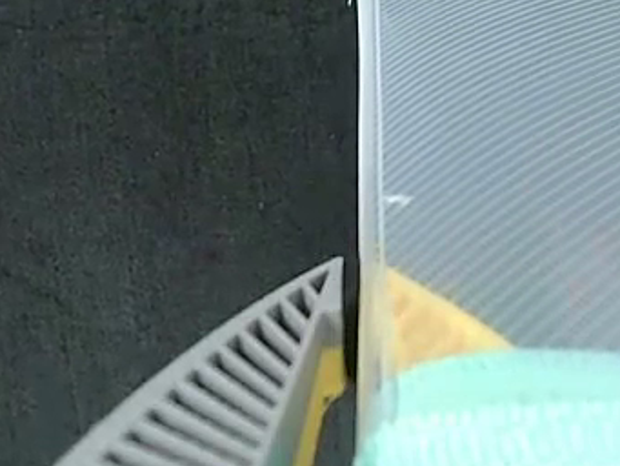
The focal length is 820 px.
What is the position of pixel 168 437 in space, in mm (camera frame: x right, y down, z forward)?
(-15, 22, 96)

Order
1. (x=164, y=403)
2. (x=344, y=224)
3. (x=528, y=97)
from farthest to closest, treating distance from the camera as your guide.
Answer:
1. (x=344, y=224)
2. (x=528, y=97)
3. (x=164, y=403)

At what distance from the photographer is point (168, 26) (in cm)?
28.2

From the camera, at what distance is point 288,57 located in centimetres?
27.6

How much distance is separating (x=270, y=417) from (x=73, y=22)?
0.721 feet

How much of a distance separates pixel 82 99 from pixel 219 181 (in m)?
0.055

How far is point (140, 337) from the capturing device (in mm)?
301

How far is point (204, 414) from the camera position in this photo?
0.328ft

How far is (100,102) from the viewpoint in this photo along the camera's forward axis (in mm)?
291

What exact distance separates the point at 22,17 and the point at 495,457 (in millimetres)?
257

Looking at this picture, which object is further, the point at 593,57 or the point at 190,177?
the point at 190,177

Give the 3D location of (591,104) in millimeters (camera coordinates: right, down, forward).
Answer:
(73, -33, 206)

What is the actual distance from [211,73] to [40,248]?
0.283ft

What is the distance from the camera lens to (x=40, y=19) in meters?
0.290

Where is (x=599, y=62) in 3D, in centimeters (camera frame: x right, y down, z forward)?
(7.8, -4.6, 21.5)

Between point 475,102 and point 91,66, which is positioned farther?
point 91,66

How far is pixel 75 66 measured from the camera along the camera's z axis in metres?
0.290

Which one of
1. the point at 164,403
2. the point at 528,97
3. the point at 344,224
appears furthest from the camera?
the point at 344,224

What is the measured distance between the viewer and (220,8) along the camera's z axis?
27.8 cm

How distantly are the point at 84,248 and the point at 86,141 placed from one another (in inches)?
1.47

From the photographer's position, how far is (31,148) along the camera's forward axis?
0.298 m

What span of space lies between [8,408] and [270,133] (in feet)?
0.447

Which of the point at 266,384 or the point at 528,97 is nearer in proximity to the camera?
the point at 266,384
